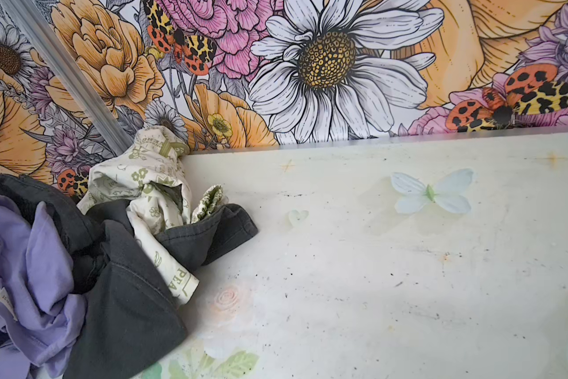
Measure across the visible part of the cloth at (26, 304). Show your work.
Physical size ≈ 21.0 cm
Edges: (4, 197), (40, 366)
Apparent size = sqrt((40 - 4)^2 + (366 - 197)^2) = 173 px
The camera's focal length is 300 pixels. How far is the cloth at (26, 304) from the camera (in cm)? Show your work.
Distance from the camera = focal length * physical size / apparent size = 300 * 21.0 / 173 = 36.4 cm
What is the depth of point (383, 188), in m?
0.440
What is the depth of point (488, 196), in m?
0.371
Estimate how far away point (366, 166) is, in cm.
48.3
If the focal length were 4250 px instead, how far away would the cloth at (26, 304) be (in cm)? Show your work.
Distance from the camera = focal length * physical size / apparent size = 4250 * 21.0 / 173 = 515.9 cm
